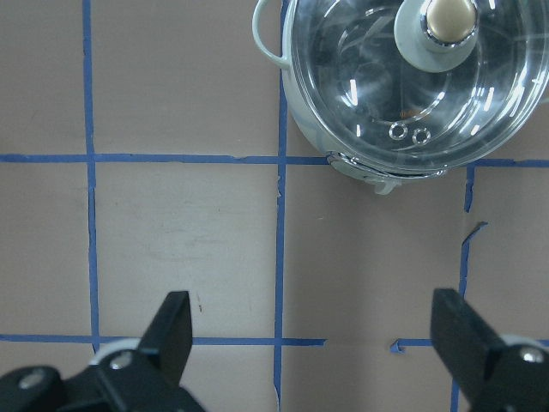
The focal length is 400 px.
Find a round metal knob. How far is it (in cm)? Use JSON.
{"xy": [449, 20], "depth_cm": 29.9}
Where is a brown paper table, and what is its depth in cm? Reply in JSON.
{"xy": [180, 239], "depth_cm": 51.2}
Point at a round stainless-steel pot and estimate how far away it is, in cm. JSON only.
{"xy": [299, 120], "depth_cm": 41.7}
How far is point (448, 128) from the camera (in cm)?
37.7
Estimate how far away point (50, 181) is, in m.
0.50
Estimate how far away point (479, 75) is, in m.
0.38
